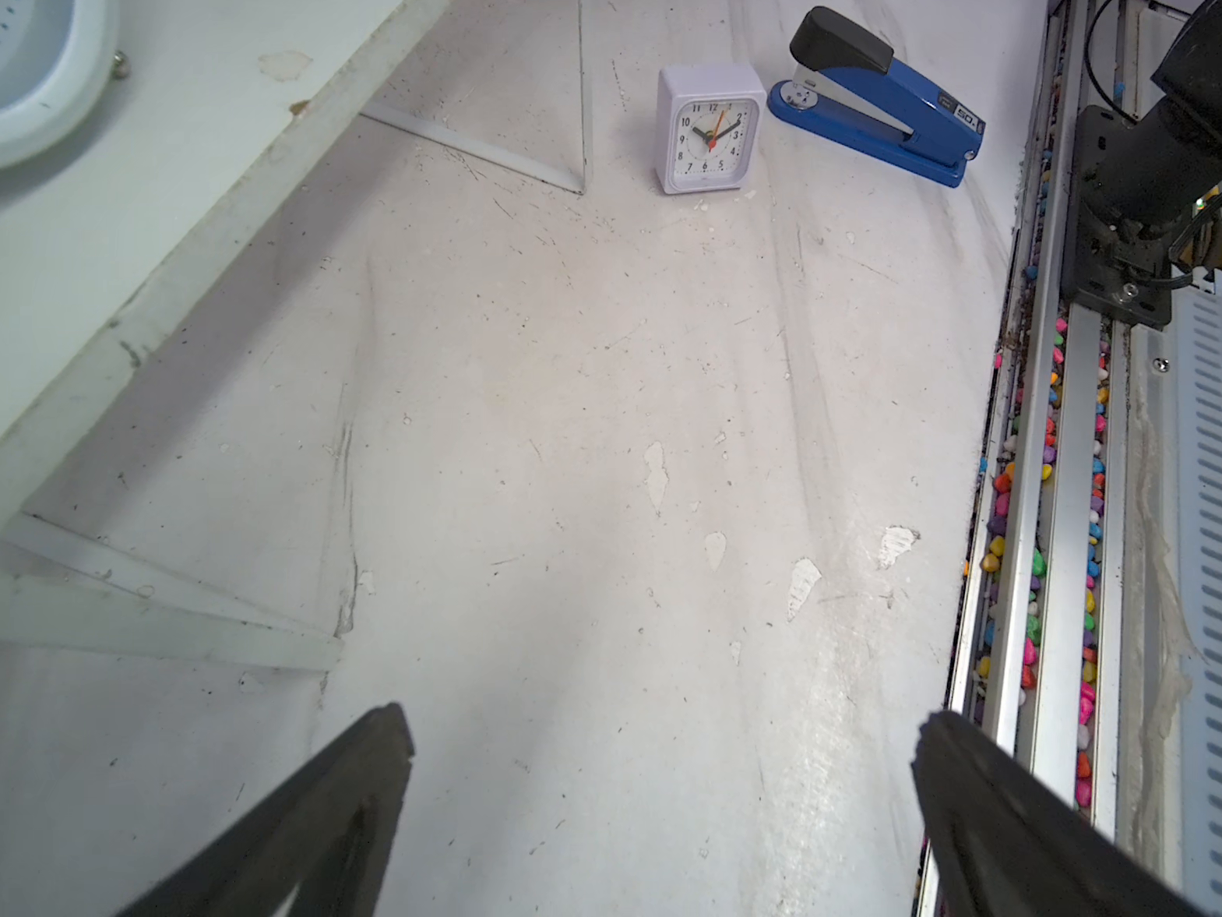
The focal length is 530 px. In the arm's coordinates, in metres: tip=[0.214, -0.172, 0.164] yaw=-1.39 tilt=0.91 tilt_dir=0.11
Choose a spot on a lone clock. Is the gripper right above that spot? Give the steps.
Lone clock: at (711, 132)
Where the gripper would land: (640, 721)
Error right in the picture ≈ 0.036 m
Error up in the picture ≈ 0.303 m
Picture right, in the arm's axes = (cos(yaw), sin(yaw)) = (cos(-1.39), sin(-1.39)) = (0.180, -0.984)
Picture up, in the arm's axes = (-sin(yaw), cos(yaw)) = (0.984, 0.180)
Move = error right * picture right + error up * picture up = 0.036 * (0.180, -0.984) + 0.303 * (0.984, 0.180) = (0.305, 0.019) m
Target = tip + move = (0.214, -0.172) + (0.305, 0.019) = (0.519, -0.153) m
Length of the move = sqrt(0.305^2 + 0.019^2) = 0.306 m
Lined up (within 0.02 m)? 0.306 >= 0.02, so no
